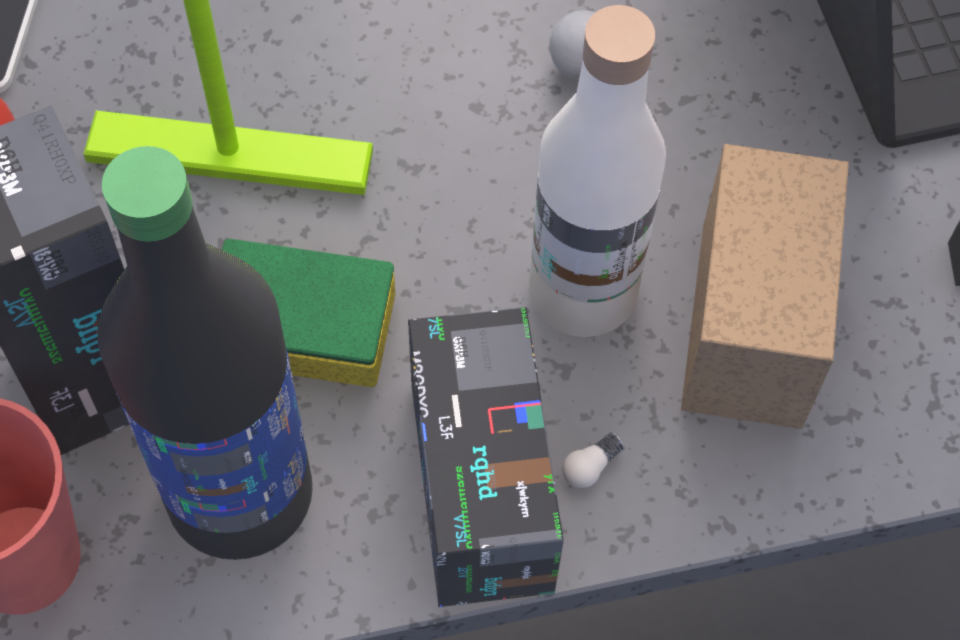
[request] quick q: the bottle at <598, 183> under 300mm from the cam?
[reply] nope
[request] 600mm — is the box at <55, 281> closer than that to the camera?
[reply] nope
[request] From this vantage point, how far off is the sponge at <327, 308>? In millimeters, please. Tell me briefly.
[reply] Somewhere near 886mm.
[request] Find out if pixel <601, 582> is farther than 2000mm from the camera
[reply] nope
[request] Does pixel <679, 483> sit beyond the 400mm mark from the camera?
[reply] yep
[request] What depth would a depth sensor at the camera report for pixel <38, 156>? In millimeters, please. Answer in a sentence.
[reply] Its depth is about 739mm.
